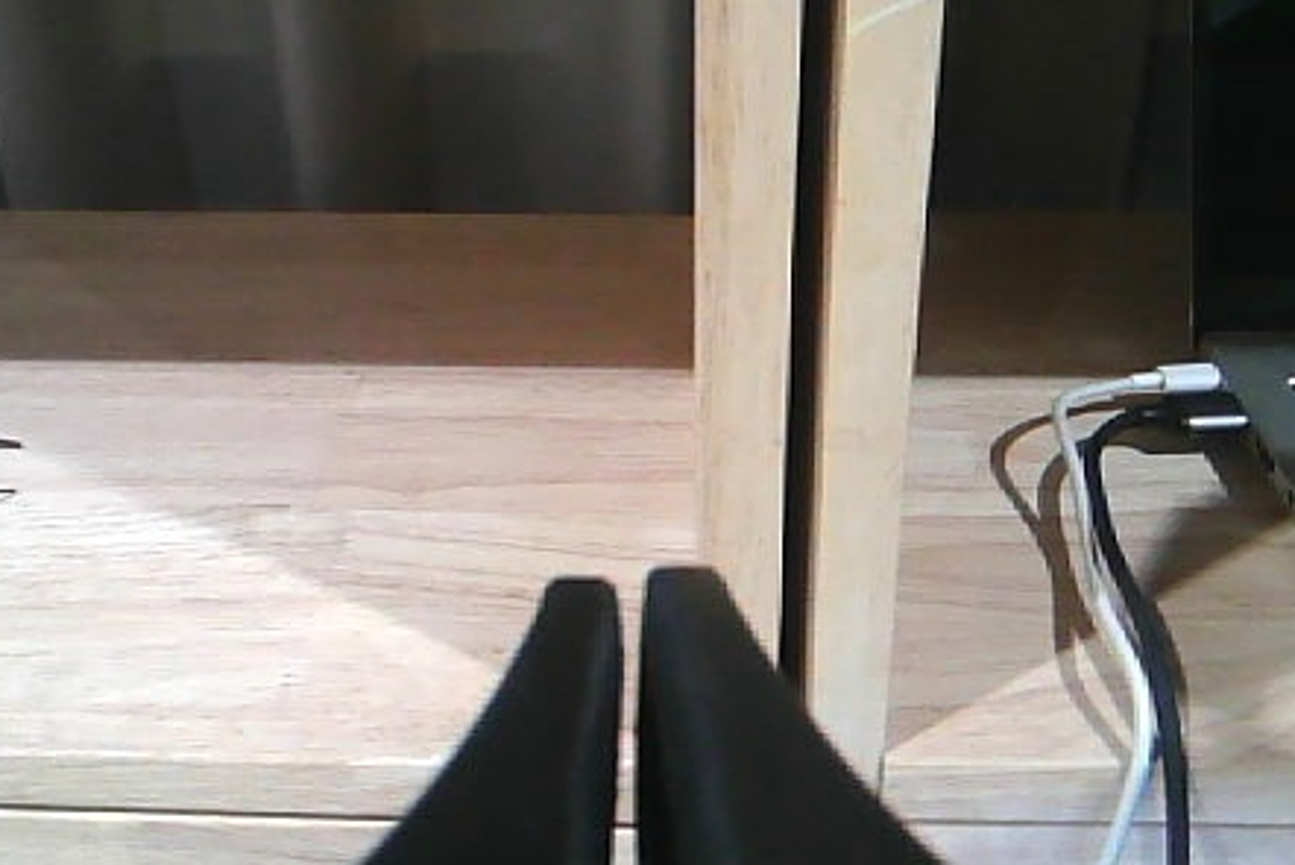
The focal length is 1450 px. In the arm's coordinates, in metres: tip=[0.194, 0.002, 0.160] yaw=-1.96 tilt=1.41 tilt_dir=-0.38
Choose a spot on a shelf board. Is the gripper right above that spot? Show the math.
Shelf board: at (256, 517)
Spot straight below the gripper: below the picture
Gap right in the picture ≈ -0.108 m
Gap up in the picture ≈ 0.234 m
Picture right, in the arm's axes = (cos(yaw), sin(yaw)) = (cos(-1.96), sin(-1.96)) = (-0.379, -0.925)
Picture up, in the arm's axes = (-sin(yaw), cos(yaw)) = (0.925, -0.379)
Move = gap right × picture right + gap up × picture up = -0.108 × (-0.379, -0.925) + 0.234 × (0.925, -0.379) = (0.257, 0.011) m
New position = tip + move = (0.194, 0.002) + (0.257, 0.011) = (0.451, 0.013) m
Distance to move = √(0.257² + 0.011²) = 0.257 m
Lined up (within 0.02 m)? 0.257 ≥ 0.02, so no
